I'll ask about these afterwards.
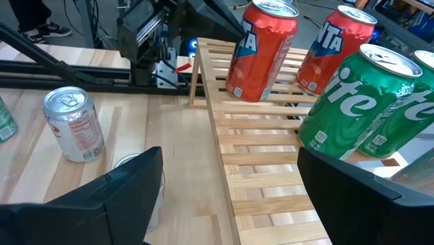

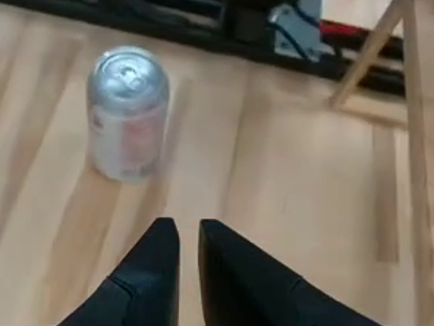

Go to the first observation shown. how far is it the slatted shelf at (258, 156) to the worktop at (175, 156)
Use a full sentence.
Going straight from the slatted shelf at (258, 156) to the worktop at (175, 156) covers 219 millimeters.
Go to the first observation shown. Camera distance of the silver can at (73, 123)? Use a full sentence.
Looking through the camera, the silver can at (73, 123) is about 310 millimeters away.
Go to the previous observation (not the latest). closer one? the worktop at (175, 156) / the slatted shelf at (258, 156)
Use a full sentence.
Of the worktop at (175, 156) and the slatted shelf at (258, 156), the one in front from the camera's view is the slatted shelf.
